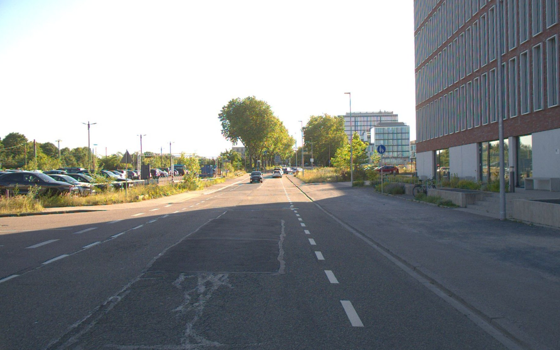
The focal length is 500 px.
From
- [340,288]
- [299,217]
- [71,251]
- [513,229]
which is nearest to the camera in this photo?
[340,288]

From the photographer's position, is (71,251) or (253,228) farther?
(253,228)

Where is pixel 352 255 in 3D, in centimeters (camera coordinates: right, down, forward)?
(141, 151, 970)

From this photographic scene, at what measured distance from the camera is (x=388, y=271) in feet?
26.7

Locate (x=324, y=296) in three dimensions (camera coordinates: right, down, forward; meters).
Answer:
(0.57, 1.49, 6.36)

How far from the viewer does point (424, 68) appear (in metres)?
44.2

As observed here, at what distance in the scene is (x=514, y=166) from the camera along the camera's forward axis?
2613 centimetres

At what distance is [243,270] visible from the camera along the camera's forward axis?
7.99 metres

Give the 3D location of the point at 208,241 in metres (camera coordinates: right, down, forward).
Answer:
(-1.60, 1.41, 11.12)

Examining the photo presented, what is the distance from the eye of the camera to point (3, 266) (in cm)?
936

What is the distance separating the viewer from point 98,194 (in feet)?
94.9

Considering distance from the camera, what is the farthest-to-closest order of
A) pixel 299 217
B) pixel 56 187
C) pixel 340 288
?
pixel 56 187
pixel 299 217
pixel 340 288

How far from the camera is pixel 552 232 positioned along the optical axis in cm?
1257

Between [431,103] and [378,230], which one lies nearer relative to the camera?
[378,230]

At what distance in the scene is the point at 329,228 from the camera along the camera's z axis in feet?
49.3

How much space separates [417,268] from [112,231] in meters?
9.55

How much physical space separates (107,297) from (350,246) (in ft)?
19.9

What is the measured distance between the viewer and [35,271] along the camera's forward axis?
874 centimetres

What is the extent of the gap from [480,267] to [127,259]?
612 centimetres

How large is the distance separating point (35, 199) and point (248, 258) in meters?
20.7

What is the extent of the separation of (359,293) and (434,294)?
3.28 ft

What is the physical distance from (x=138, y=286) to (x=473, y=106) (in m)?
29.7

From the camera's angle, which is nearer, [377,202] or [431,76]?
[377,202]
